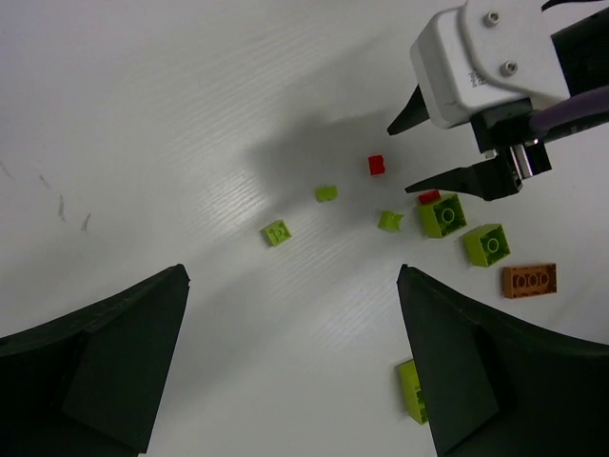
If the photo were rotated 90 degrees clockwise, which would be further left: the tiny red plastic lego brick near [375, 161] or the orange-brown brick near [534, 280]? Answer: the orange-brown brick
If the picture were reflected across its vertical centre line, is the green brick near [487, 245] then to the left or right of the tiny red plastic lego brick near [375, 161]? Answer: left
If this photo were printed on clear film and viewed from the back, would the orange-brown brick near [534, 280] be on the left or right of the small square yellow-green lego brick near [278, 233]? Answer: left
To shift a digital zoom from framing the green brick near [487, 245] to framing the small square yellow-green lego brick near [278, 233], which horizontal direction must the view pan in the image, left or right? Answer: left
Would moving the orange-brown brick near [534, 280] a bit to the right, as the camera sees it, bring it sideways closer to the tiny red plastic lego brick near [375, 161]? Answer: no
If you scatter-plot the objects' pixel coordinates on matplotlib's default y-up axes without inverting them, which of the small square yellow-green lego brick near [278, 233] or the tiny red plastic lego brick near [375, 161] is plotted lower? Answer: the tiny red plastic lego brick
